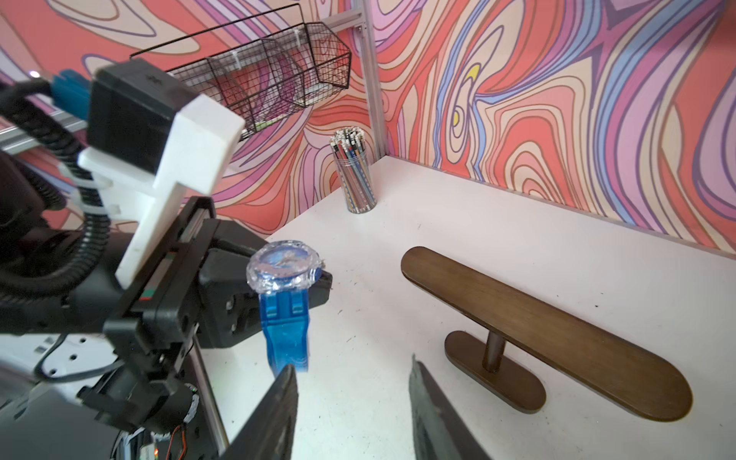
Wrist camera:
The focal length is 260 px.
Prompt: The gripper tips — how far from the dark brown wooden stand at x=622, y=371?
Response: About 9.6 inches.

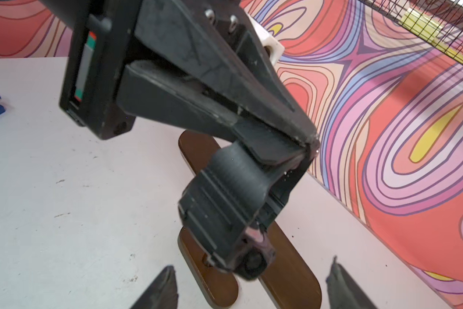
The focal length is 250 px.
Prompt: The gripper tips — how far from the dark brown wooden stand at x=290, y=283?
Response: About 7.0 inches.

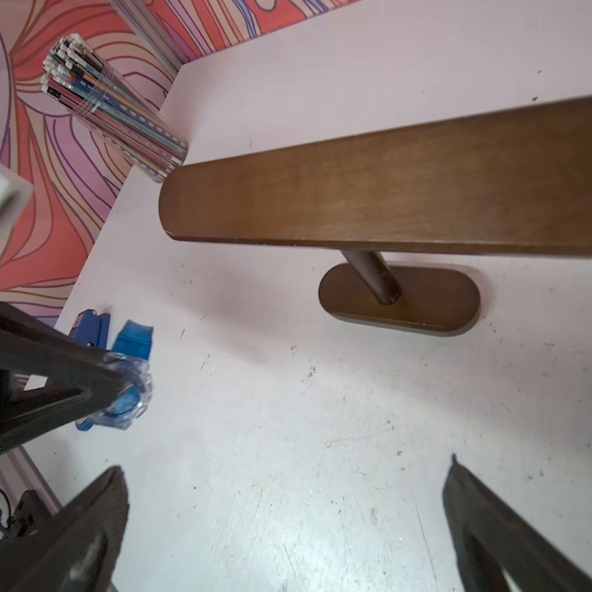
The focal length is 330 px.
Prompt: The gripper tips — how far from the dark brown wooden stand at x=582, y=176?
Response: About 4.8 inches.

